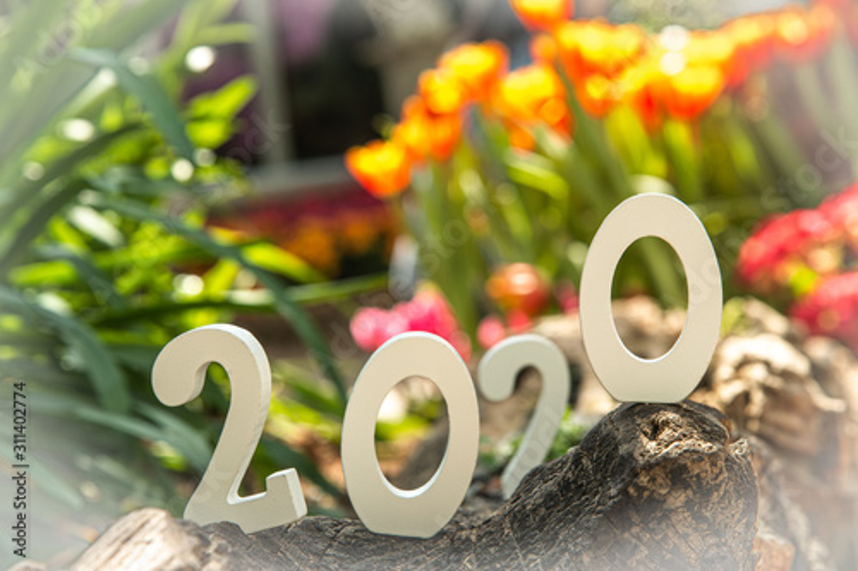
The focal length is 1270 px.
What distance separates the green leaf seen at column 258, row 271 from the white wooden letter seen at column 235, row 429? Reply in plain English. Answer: The estimated distance from the white wooden letter seen at column 235, row 429 to the green leaf seen at column 258, row 271 is 25.0 cm.
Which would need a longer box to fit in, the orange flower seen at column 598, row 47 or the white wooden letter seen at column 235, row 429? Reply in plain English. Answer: Judging true size, the larger of the orange flower seen at column 598, row 47 and the white wooden letter seen at column 235, row 429 is the white wooden letter.
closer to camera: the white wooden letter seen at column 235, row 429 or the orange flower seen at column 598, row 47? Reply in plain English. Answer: Out of the white wooden letter seen at column 235, row 429 and the orange flower seen at column 598, row 47, closest to the camera is the white wooden letter.
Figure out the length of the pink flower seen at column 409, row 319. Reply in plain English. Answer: At full length, the pink flower seen at column 409, row 319 measures close to 7.9 cm.
